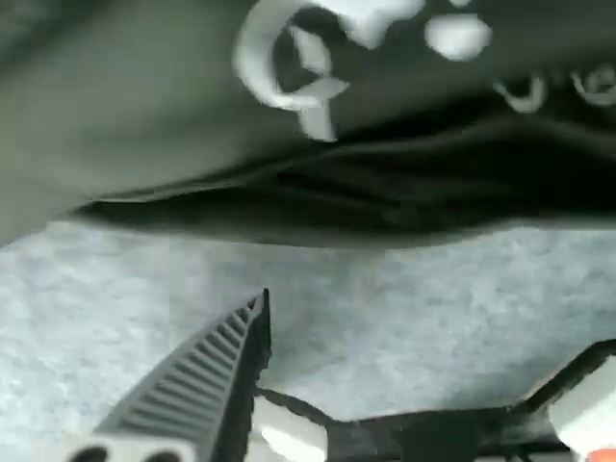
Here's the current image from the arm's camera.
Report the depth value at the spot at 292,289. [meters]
0.180 m

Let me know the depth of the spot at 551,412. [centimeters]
21.9 cm

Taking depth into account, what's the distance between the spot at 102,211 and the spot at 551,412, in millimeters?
228 mm

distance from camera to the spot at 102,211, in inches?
6.0 in

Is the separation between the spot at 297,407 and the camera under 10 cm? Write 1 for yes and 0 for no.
0

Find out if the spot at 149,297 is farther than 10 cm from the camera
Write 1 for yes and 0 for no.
1

